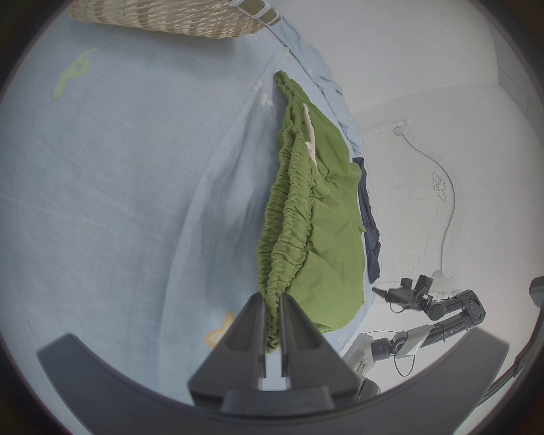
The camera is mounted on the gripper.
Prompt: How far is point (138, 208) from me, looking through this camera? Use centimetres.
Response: 6.0 cm.

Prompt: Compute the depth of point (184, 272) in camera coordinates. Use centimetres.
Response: 7.3 cm.

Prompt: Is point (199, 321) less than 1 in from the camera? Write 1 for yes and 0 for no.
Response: 0

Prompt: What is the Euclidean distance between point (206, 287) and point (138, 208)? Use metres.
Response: 0.060 m.

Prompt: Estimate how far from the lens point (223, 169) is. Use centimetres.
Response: 10.4 cm.

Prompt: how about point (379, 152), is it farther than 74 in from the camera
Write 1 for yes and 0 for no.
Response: 0

